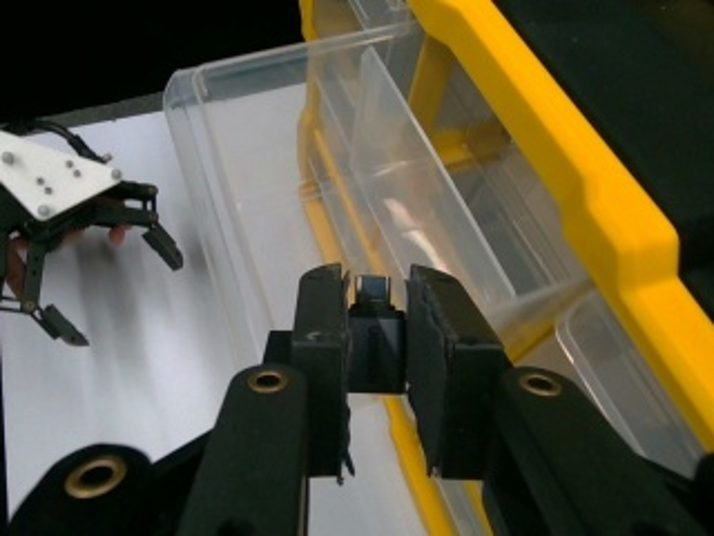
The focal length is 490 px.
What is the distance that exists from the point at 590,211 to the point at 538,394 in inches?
3.32

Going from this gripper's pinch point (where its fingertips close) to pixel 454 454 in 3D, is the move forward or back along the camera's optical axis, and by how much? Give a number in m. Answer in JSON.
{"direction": "back", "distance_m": 0.036}

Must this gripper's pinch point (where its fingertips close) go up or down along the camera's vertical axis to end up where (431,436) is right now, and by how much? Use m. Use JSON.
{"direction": "down", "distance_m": 0.021}

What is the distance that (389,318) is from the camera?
0.307ft

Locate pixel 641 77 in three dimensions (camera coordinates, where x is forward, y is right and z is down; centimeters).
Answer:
(16.1, 9.1, -6.1)

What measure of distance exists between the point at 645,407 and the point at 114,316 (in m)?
0.41

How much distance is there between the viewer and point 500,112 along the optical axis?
16.3cm

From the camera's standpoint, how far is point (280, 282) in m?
0.46

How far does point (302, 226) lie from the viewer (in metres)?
0.49

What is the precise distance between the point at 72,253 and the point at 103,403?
15.3cm

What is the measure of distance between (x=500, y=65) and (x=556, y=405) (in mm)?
125

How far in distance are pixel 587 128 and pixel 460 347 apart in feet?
0.34

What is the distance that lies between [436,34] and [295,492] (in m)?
0.18

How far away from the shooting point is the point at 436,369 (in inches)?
3.09

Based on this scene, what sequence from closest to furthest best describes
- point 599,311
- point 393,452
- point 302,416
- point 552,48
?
point 302,416
point 599,311
point 552,48
point 393,452

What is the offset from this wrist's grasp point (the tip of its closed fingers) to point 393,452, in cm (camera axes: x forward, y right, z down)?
(28.2, 2.7, 14.3)

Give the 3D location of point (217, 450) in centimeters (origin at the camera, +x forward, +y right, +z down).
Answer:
(5.5, -1.6, 2.1)

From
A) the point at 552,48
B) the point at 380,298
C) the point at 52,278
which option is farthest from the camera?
the point at 52,278

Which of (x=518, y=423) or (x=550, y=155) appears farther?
(x=550, y=155)

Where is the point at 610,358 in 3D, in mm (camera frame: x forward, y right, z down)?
(136, 69, 25)

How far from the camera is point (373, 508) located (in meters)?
0.37

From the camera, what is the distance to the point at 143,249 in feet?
1.50

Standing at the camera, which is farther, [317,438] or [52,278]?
[52,278]

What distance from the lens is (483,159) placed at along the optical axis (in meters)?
0.28

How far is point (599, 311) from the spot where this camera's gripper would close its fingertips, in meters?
0.07

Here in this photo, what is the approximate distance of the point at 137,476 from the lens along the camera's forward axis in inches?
2.19

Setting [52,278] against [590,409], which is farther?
[52,278]
